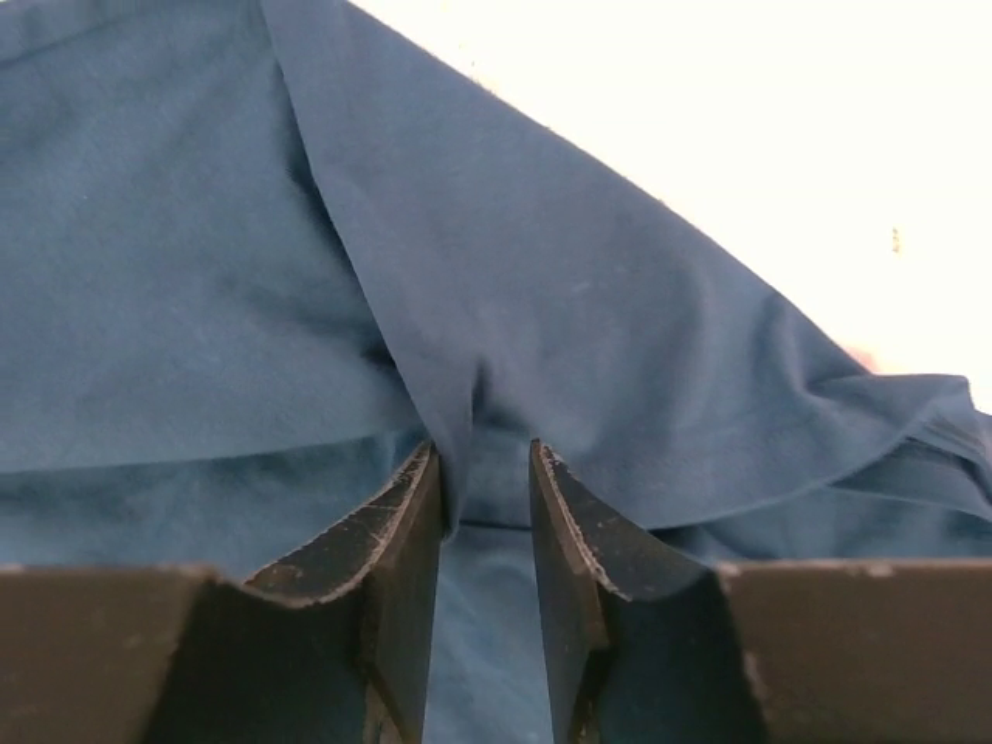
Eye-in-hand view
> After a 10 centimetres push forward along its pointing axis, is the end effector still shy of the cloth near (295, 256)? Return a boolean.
false
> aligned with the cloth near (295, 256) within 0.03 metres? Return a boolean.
false
